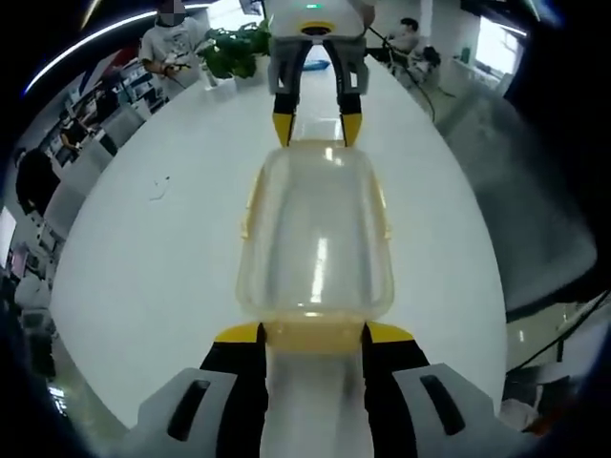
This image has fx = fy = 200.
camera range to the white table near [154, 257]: 9.5 in
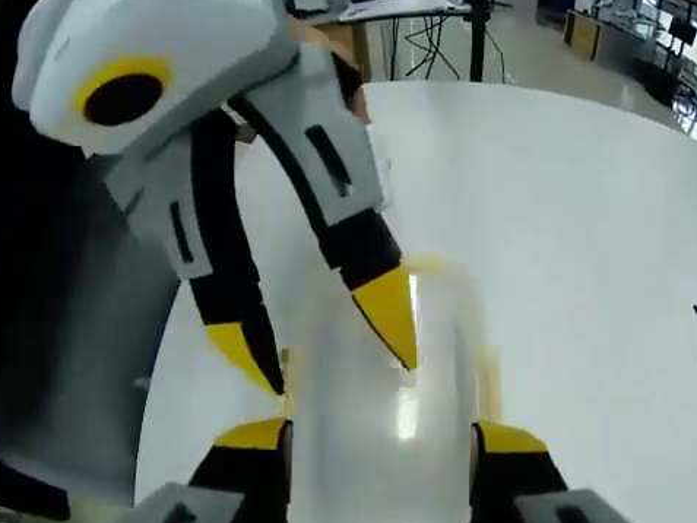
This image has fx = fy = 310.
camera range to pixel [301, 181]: 4.1 in
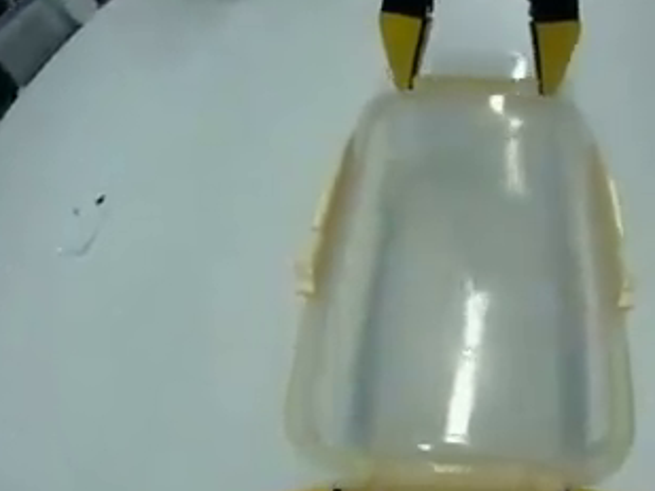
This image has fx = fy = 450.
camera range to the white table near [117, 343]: 11.2 in
